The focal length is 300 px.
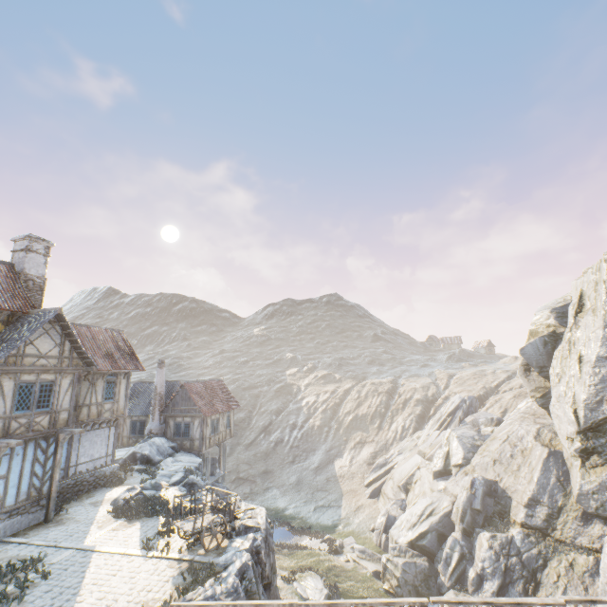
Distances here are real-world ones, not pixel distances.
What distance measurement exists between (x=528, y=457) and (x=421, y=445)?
52.8ft

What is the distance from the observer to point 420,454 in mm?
34812

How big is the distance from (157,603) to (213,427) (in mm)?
20316

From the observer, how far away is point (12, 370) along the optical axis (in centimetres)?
1365

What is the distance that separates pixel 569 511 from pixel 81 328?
1266 inches

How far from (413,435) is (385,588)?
2571cm

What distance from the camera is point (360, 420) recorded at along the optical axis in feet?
172

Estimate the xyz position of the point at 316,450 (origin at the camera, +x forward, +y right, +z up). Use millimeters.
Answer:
(47688, 2012, -23173)

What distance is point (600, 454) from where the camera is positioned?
51.4 feet

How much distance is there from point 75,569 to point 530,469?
1030 inches

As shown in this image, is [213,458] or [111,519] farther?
[213,458]

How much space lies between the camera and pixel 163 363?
29.2 metres

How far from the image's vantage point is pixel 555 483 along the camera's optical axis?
19203 mm

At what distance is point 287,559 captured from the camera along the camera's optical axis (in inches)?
1019

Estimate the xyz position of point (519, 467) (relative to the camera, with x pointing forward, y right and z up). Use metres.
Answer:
(22.44, 15.95, -12.10)

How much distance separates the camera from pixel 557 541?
57.7ft

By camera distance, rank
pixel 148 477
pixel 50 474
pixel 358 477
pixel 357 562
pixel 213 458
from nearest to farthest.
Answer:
pixel 50 474 < pixel 148 477 < pixel 357 562 < pixel 213 458 < pixel 358 477

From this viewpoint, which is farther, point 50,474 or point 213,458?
point 213,458

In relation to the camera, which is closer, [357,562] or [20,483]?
[20,483]

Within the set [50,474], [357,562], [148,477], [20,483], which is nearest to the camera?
[20,483]

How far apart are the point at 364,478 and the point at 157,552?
3392cm

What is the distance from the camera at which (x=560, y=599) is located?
697 cm

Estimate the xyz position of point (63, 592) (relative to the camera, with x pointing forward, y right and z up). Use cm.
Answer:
(957, -758, -911)
